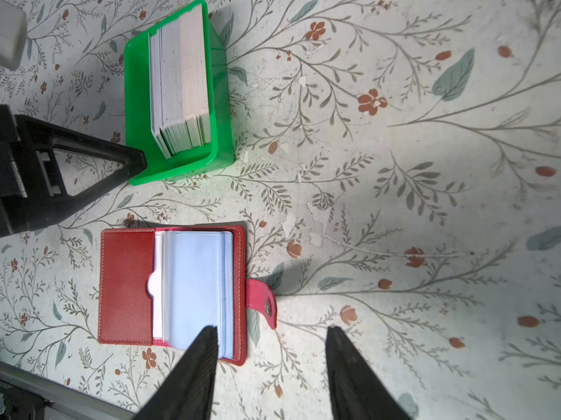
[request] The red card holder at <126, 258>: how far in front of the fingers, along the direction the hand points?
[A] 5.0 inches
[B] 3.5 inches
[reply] A
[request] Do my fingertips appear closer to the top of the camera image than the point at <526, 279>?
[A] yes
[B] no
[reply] B
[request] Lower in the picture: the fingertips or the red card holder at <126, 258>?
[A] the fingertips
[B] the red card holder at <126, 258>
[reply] A
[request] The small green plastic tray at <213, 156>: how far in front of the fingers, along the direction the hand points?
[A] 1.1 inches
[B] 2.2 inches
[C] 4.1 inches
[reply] C
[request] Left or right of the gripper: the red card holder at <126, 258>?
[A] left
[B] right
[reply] A
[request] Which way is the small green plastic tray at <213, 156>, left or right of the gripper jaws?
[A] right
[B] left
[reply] B
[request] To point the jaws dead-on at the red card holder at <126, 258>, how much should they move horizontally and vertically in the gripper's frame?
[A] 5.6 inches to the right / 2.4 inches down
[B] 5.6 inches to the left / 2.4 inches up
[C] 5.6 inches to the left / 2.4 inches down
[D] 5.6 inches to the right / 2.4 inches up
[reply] C
